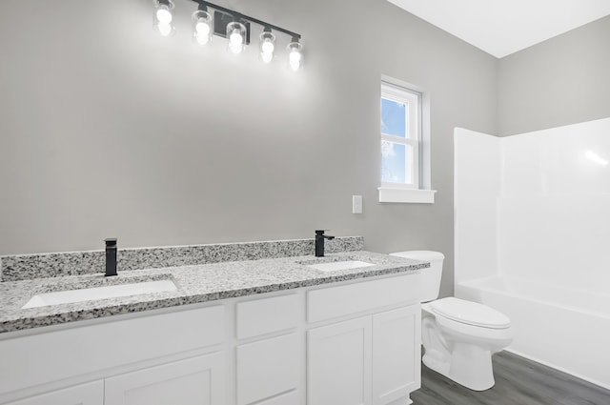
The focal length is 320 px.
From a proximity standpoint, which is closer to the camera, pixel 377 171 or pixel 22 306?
pixel 22 306

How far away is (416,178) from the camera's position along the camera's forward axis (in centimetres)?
261

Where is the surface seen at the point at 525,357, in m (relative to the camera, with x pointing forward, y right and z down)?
(2.36, 1.63, 1.14)

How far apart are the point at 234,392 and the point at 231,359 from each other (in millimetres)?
115

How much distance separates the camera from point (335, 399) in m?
1.37

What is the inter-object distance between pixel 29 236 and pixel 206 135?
0.84 metres

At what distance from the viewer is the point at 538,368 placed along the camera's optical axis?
2.20 meters

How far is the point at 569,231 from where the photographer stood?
103 inches

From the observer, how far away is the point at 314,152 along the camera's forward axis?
77.5 inches

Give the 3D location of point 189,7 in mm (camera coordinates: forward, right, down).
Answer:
(1589, -575, -970)

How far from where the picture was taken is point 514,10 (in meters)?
2.40

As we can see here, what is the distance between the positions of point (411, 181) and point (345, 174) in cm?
79

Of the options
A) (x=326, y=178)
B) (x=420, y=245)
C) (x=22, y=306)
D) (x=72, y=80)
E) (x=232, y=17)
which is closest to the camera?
(x=22, y=306)

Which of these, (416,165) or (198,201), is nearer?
(198,201)

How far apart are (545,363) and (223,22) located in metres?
3.01

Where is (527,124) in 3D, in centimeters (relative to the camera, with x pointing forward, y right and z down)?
(293, 203, -71)

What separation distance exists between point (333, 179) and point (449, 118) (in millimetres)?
1358

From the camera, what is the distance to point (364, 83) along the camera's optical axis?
2195mm

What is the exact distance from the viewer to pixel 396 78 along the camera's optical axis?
238 centimetres

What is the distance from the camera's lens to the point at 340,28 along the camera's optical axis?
2094 millimetres

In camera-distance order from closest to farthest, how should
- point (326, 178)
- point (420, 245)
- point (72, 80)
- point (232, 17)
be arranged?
1. point (72, 80)
2. point (232, 17)
3. point (326, 178)
4. point (420, 245)

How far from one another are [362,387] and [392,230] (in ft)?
3.72

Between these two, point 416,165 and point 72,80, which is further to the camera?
point 416,165
